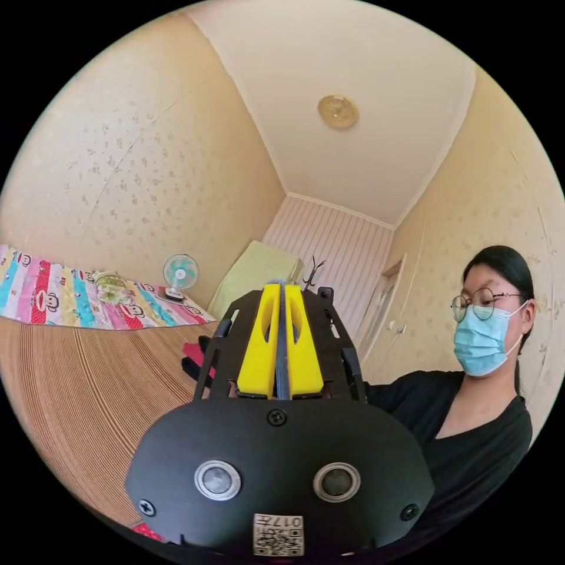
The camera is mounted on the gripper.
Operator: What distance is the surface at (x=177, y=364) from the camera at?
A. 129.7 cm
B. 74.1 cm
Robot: B. 74.1 cm
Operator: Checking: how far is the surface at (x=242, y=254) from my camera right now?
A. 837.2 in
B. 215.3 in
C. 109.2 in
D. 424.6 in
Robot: C. 109.2 in
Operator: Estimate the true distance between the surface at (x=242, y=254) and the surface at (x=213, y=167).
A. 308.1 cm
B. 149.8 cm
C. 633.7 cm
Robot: B. 149.8 cm
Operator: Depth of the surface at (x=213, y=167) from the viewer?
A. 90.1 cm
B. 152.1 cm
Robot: B. 152.1 cm
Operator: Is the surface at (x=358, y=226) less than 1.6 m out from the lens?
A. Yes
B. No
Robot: B. No
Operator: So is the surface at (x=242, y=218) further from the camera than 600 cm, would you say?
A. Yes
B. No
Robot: B. No
